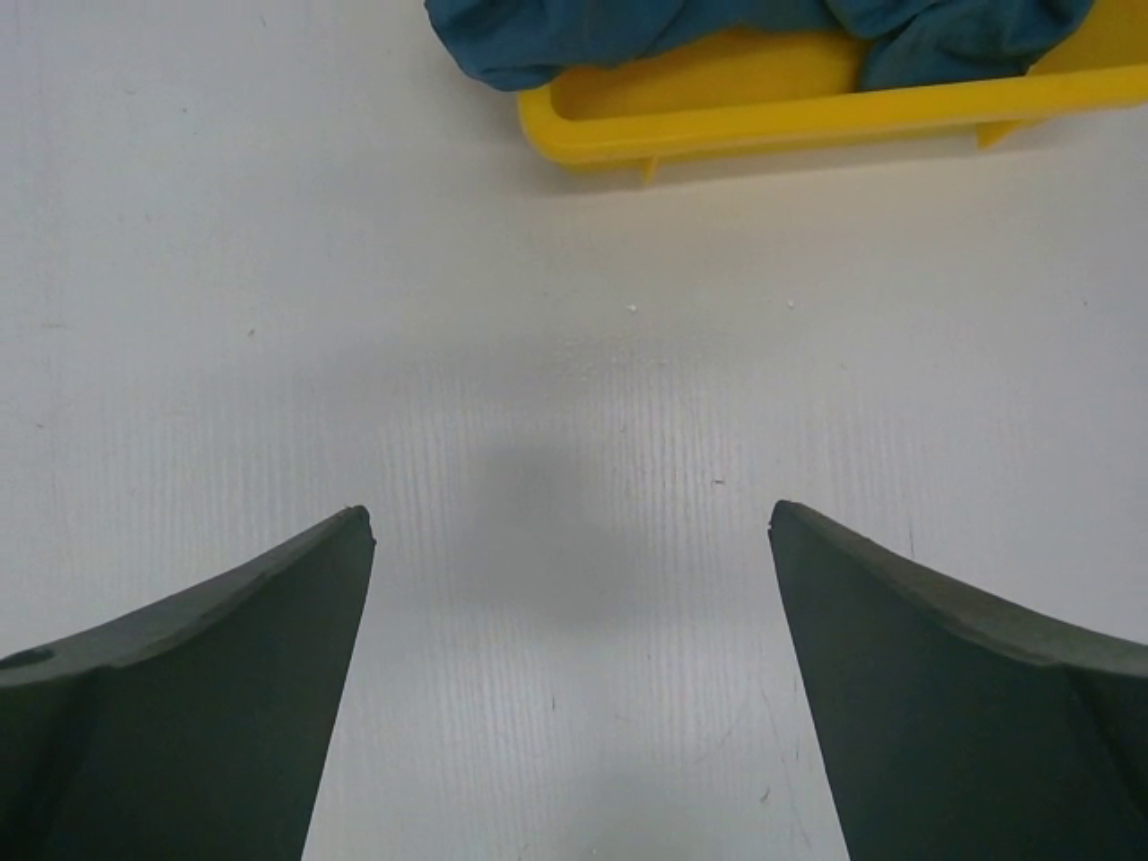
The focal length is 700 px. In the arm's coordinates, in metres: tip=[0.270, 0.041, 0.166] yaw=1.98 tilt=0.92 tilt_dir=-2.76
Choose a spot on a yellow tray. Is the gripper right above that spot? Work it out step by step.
Yellow tray: pixel (739, 90)
Where the gripper would land: (559, 489)
Offset right in the image ≈ 0.078 m
Offset up in the image ≈ 0.171 m
Image right, in the arm's axes = (cos(yaw), sin(yaw)) = (cos(1.98), sin(1.98)) = (-0.398, 0.917)
Image up, in the arm's axes = (-sin(yaw), cos(yaw)) = (-0.917, -0.398)
Move = offset right × image right + offset up × image up = 0.078 × (-0.398, 0.917) + 0.171 × (-0.917, -0.398) = (-0.188, 0.003) m
Goal = tip + move = (0.270, 0.041) + (-0.188, 0.003) = (0.082, 0.044) m
Distance to move = √((-0.188)² + 0.003²) = 0.188 m
Lined up (within 0.02 m)? 0.188 ≥ 0.02, so no
